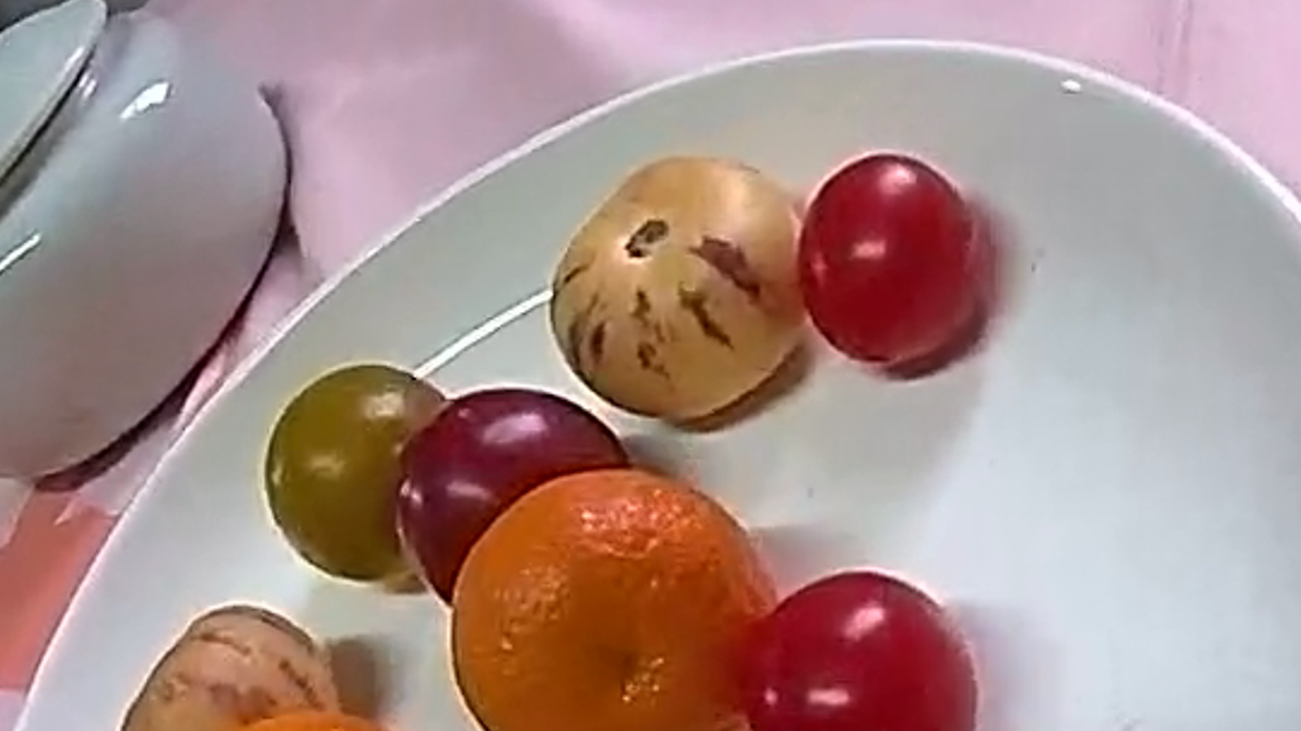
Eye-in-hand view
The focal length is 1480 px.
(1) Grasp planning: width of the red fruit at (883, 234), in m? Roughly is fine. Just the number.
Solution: 0.03
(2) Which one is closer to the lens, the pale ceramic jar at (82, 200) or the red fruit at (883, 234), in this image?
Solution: red fruit
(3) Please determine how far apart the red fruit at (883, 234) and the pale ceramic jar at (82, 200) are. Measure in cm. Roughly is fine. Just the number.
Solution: 22
